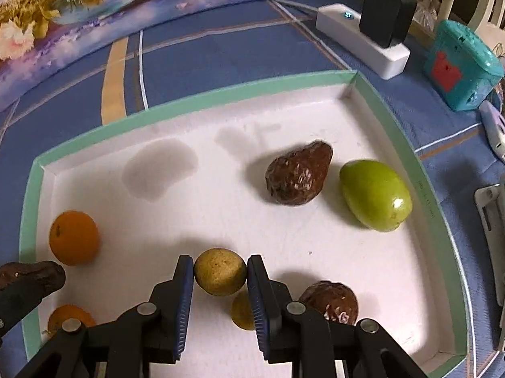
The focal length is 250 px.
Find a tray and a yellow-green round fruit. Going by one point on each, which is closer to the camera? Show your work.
Tray: at (170, 181), depth ≈ 17.5 cm
Yellow-green round fruit: at (219, 270), depth ≈ 11.4 cm
Compare the depths: 11.4 < 17.5
Closer: yellow-green round fruit
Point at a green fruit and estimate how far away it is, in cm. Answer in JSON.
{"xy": [378, 197], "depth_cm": 11.6}
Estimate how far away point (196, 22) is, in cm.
26.4
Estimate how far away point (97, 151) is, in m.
0.189
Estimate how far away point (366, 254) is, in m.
0.134
